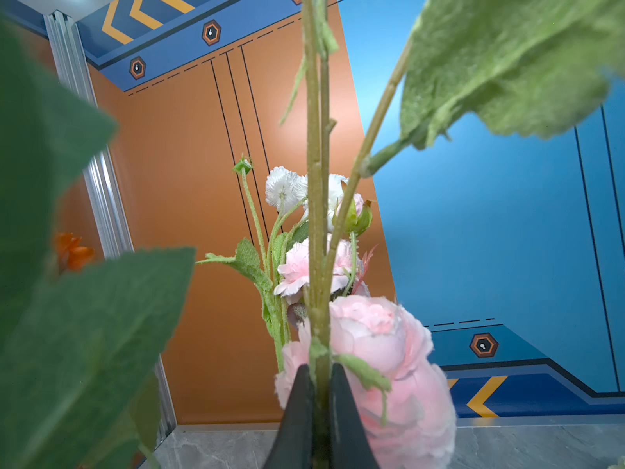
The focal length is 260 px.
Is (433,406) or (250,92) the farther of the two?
(250,92)

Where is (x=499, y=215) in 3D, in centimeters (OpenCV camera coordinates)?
(32.5, -3.1, 44.4)

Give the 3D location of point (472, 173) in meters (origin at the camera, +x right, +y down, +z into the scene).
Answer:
(0.280, -0.100, 0.447)

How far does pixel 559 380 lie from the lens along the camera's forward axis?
45.0 centimetres

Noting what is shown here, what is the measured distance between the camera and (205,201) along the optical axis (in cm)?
59.5

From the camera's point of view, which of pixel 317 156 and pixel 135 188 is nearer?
pixel 317 156

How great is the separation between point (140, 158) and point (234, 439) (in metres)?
0.621

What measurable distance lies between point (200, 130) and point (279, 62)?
0.712ft

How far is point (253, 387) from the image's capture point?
62.2 cm

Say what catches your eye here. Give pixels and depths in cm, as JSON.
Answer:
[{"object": "green stem", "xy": [315, 226], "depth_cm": 8.4}]

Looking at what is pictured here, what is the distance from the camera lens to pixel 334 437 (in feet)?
0.216

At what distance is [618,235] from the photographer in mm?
403

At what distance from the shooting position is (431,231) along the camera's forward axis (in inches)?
18.79

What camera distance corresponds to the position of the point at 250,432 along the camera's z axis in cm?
57.7

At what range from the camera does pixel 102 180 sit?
2.091 ft

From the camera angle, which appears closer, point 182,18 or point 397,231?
point 397,231

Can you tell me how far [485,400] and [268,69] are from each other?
0.726 meters

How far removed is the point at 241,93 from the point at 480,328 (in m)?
0.631
